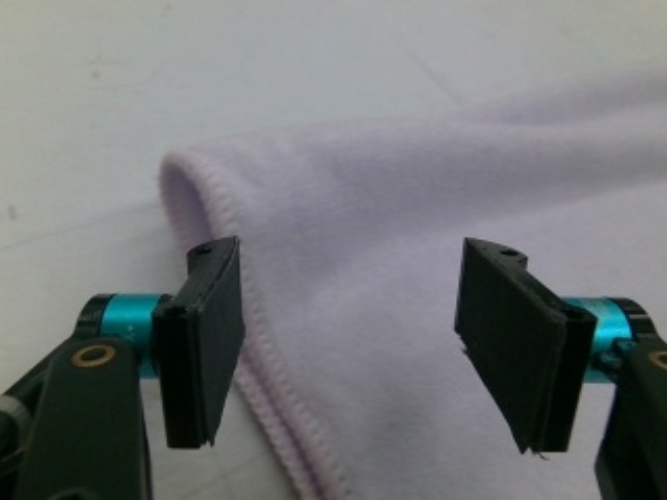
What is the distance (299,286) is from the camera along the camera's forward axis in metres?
0.119

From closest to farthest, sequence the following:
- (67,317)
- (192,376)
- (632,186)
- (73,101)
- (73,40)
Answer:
(192,376)
(67,317)
(73,101)
(73,40)
(632,186)

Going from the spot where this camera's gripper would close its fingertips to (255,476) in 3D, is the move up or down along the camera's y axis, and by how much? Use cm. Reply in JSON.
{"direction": "down", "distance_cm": 4.5}

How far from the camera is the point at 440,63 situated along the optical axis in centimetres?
23.6

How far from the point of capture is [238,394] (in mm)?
109

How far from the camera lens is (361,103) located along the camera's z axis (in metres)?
0.199

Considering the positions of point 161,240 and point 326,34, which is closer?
point 161,240

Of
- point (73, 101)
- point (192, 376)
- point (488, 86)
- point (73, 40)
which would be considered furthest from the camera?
point (488, 86)

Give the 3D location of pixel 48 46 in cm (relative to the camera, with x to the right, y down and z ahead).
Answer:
(-11.4, -8.2, 17.3)

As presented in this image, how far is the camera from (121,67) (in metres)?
0.176

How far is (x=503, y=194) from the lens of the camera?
18.2 centimetres

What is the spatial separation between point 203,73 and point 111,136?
52 millimetres

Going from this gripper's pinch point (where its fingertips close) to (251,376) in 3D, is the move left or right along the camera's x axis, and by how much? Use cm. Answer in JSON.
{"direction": "left", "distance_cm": 2.1}

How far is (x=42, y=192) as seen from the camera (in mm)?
133

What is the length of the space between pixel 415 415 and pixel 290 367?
0.136 ft

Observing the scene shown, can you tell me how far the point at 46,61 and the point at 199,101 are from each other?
2.38 inches

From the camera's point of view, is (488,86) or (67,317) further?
(488,86)

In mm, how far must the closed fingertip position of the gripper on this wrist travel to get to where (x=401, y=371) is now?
34

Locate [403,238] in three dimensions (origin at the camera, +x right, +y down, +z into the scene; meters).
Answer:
(0.023, -0.004, 0.155)

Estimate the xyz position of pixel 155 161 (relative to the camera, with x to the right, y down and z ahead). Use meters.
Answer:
(-0.061, -0.030, 0.152)

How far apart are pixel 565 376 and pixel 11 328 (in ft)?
0.400

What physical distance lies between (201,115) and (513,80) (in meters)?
0.167

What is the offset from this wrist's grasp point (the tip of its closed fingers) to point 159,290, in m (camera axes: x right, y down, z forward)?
(-0.052, 0.004, 0.011)

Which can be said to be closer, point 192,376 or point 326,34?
point 192,376

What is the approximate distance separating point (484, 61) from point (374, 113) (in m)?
0.092

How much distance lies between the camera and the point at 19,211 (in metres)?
0.128

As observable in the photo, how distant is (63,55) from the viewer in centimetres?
17.3
